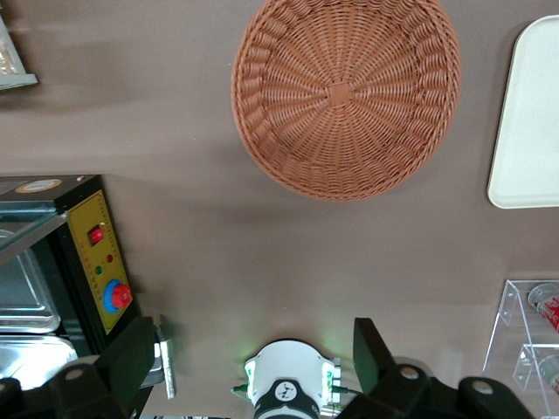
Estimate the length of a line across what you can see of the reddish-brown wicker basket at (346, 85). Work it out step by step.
Physical size ≈ 29.0 cm
Opposite edges: (232, 100), (457, 100)
Size in pixels = 457 - 232 = 225 px
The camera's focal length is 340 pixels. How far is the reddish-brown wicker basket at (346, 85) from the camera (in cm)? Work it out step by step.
Distance = focal length · physical size / size in pixels = 340 · 29.0 / 225 = 43.8 cm
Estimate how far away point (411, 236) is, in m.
0.579
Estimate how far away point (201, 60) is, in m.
0.483
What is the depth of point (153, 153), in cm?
54.8
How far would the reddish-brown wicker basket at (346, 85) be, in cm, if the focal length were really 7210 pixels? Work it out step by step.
Distance = focal length · physical size / size in pixels = 7210 · 29.0 / 225 = 929.3 cm
